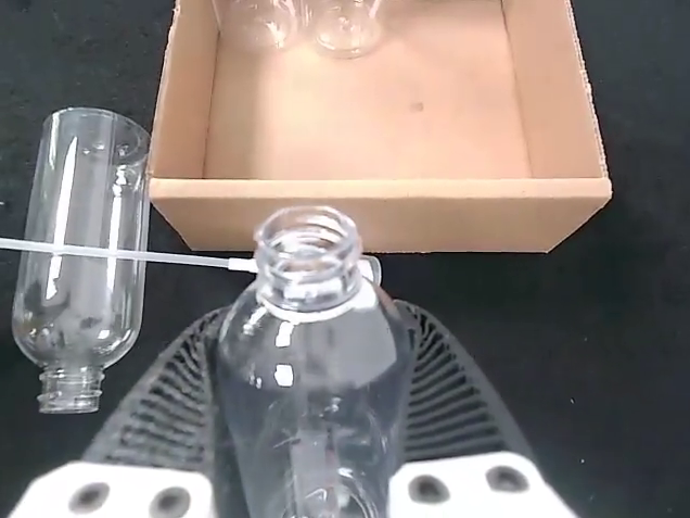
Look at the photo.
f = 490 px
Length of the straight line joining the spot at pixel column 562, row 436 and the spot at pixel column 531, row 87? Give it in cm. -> approx. 15.0cm
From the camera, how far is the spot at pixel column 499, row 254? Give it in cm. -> approx. 21.5cm
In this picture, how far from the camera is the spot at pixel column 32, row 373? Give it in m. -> approx. 0.194m
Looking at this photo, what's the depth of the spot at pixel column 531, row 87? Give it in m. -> approx. 0.226m
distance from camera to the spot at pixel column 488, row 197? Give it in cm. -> approx. 16.6cm
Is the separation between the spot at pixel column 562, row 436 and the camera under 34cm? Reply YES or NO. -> YES
